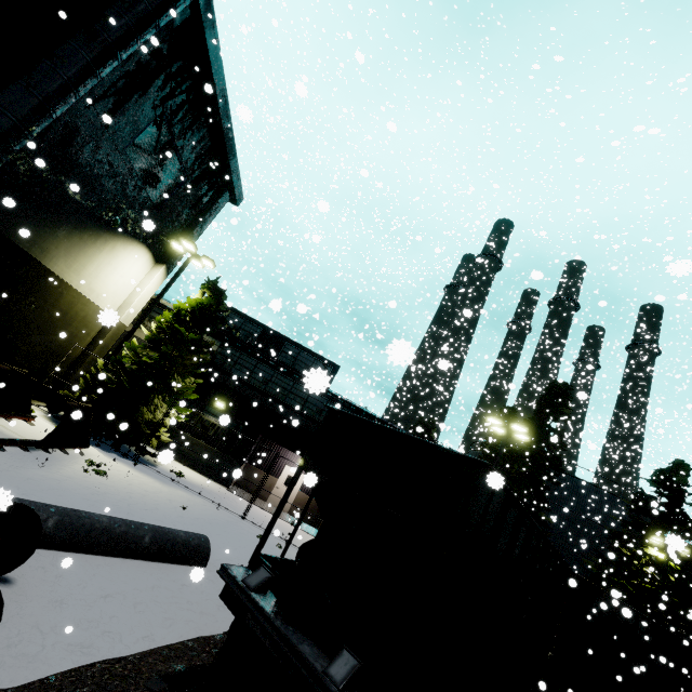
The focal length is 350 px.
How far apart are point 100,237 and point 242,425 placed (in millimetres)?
12136

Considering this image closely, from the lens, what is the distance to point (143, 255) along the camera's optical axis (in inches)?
703

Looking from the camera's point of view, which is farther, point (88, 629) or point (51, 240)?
point (51, 240)

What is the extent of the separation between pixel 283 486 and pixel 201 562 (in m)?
14.0

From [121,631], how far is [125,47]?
13480 mm

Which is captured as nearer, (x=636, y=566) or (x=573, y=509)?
(x=636, y=566)

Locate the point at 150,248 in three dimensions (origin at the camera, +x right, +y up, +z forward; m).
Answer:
(-10.21, 5.12, 18.09)

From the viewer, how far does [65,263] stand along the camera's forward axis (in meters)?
13.7

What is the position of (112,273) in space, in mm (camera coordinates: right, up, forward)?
(-11070, 3467, 16438)

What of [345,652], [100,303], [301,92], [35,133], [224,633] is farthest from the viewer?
[100,303]

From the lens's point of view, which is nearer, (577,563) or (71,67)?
(71,67)

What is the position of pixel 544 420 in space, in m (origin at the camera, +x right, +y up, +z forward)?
(17.10, -6.39, 29.83)

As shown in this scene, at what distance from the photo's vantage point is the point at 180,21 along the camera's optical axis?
12.3 metres

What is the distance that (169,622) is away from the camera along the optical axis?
6.09 metres

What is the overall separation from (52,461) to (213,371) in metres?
11.4

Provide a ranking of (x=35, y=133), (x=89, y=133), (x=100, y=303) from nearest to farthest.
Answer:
(x=35, y=133), (x=89, y=133), (x=100, y=303)

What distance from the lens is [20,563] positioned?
5.09m

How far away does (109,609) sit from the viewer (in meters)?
5.63

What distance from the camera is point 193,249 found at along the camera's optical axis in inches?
699

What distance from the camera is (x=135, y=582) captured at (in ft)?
22.0

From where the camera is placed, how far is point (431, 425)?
3931 cm

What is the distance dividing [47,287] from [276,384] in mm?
12175

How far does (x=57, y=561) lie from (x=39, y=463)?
4951 millimetres
